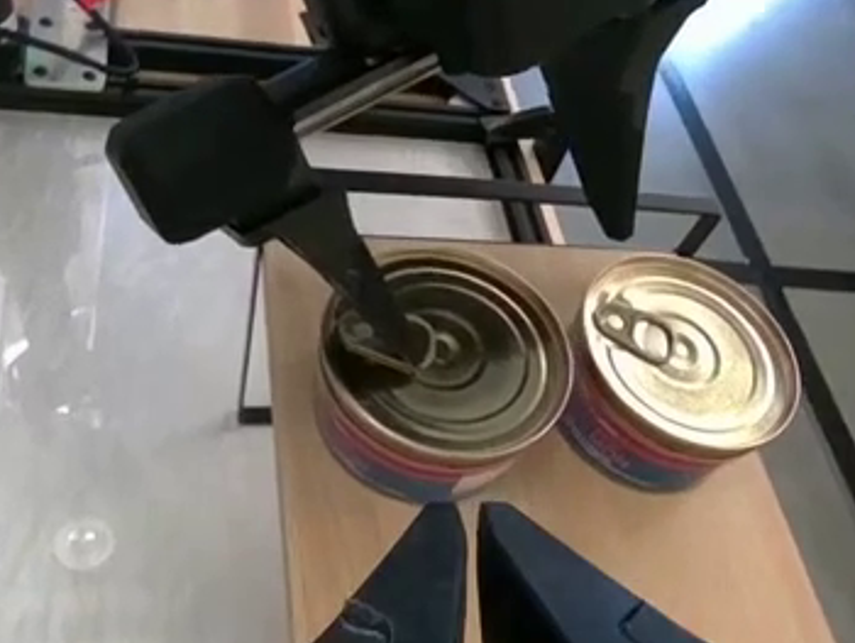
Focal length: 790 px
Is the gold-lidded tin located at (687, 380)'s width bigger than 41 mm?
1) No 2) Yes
2
